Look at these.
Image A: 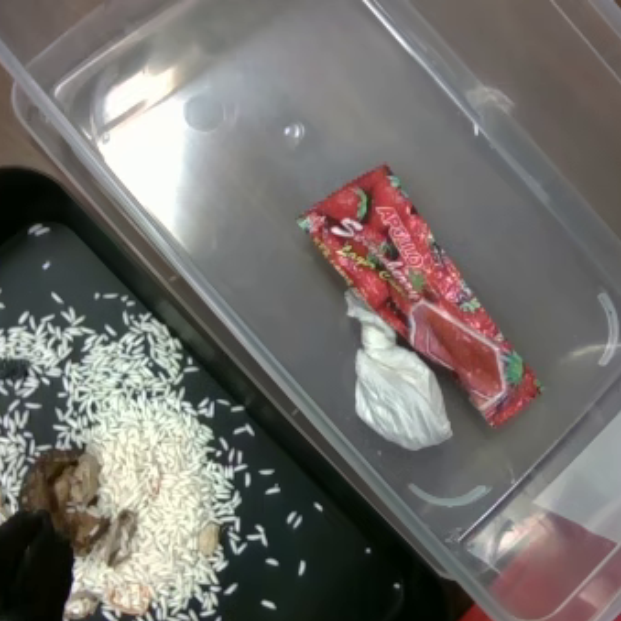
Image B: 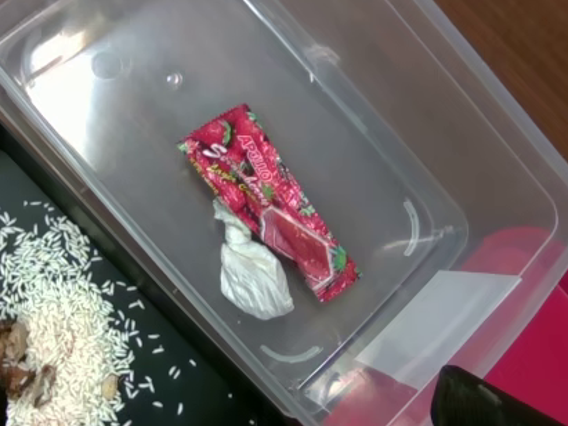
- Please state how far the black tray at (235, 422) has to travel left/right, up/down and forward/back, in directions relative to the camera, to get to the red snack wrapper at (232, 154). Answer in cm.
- 0.2cm to the left, 16.7cm up, 0.2cm forward
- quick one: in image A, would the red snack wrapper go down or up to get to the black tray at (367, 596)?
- Down
